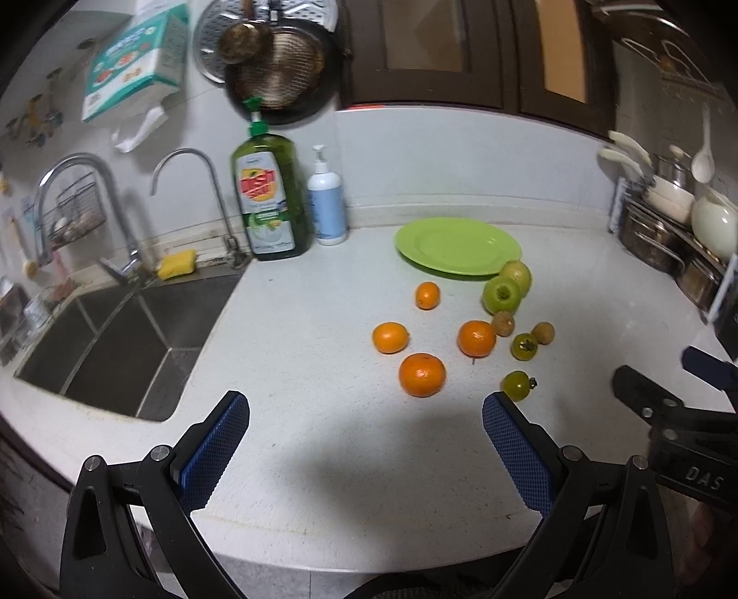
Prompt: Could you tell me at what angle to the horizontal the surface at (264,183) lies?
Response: 89 degrees

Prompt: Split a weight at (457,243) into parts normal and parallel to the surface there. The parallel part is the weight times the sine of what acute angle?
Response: 1 degree

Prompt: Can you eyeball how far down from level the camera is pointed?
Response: 36 degrees

